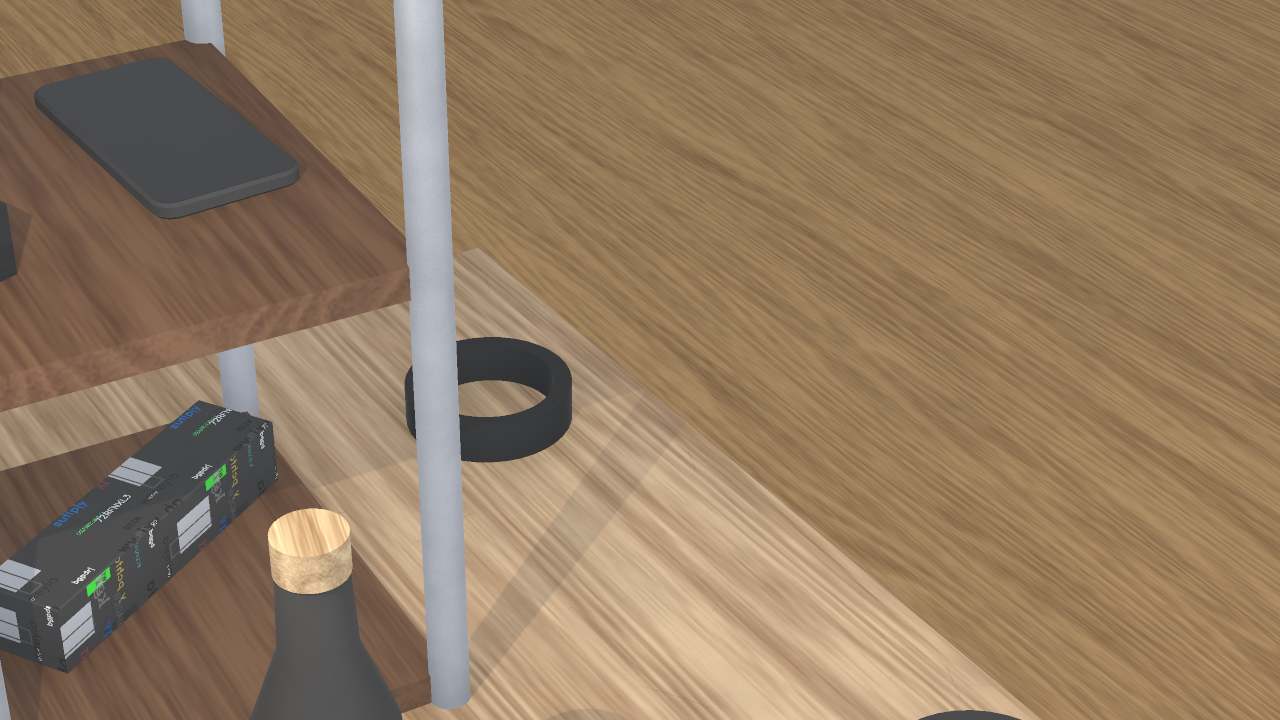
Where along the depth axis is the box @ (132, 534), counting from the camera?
Approximately 3.7 feet
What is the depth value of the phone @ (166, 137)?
Approximately 3.5 feet
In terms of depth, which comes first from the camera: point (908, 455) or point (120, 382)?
Point (120, 382)
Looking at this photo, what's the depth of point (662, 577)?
Approximately 3.9 feet
